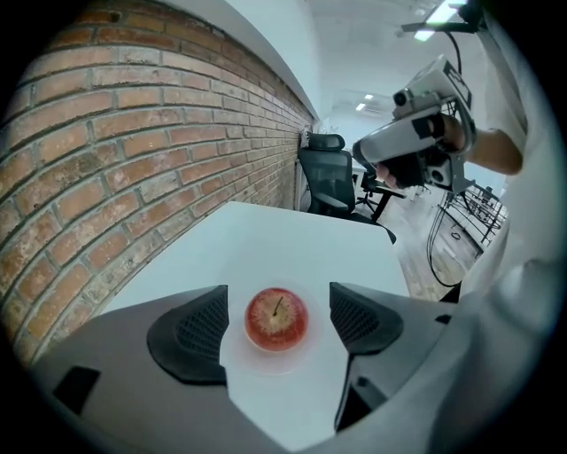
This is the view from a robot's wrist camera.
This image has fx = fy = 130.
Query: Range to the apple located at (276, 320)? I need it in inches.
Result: Somewhere near 4.8 inches.
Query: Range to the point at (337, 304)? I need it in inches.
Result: Somewhere near 3.0 inches.
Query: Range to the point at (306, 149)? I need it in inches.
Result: Somewhere near 36.8 inches.
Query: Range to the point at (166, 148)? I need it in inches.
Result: Somewhere near 9.8 inches.
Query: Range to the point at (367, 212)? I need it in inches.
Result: Somewhere near 75.8 inches.
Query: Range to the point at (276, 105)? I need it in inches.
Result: Somewhere near 29.4 inches.
